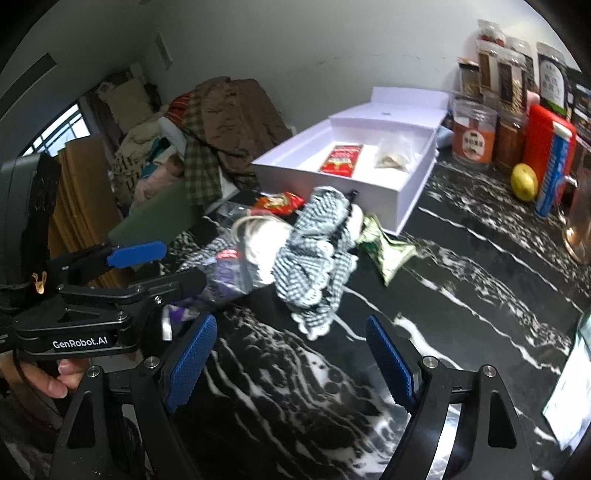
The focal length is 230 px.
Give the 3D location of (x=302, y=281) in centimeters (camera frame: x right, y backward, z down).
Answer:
(0.8, -17.1, 2.2)

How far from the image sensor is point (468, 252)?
0.623ft

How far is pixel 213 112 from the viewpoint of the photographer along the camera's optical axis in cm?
68.0

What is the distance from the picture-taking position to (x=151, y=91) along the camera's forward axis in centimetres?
187.5

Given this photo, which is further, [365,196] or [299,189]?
[299,189]

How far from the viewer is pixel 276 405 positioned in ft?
0.48

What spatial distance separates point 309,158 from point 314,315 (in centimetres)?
32.3

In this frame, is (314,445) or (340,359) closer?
(314,445)

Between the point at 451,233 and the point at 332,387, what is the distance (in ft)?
0.68

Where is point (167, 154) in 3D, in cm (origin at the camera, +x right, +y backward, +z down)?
(-79.8, -120.3, -62.5)

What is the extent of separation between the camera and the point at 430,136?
29.5 centimetres

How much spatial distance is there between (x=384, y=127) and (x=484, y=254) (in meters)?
0.29

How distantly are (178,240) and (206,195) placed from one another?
47.2cm

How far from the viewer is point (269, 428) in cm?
13.4

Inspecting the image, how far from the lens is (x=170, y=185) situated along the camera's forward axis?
3.066 ft

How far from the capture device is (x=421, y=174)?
253 millimetres
